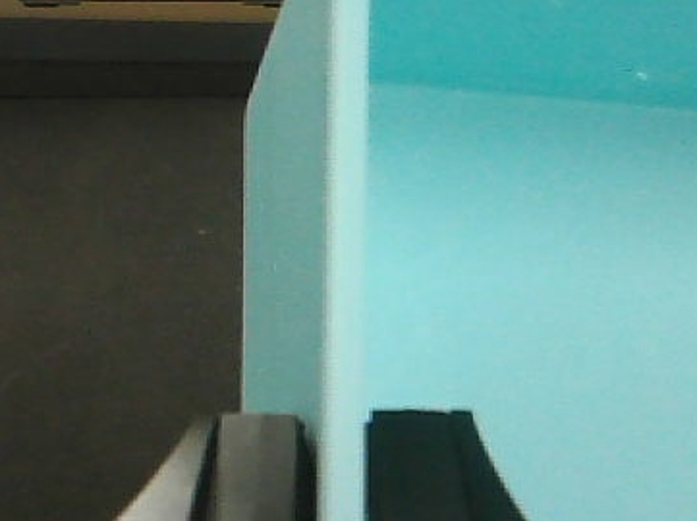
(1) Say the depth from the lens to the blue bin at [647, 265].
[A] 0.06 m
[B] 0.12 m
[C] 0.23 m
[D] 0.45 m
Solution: C
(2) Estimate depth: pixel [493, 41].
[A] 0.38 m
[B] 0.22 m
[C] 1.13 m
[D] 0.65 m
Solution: B
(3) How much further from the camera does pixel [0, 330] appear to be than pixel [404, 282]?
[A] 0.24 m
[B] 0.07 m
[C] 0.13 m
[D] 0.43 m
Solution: D
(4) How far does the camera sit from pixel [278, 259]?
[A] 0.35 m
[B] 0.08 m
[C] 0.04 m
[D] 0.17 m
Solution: D
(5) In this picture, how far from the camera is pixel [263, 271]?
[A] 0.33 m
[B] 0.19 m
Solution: B
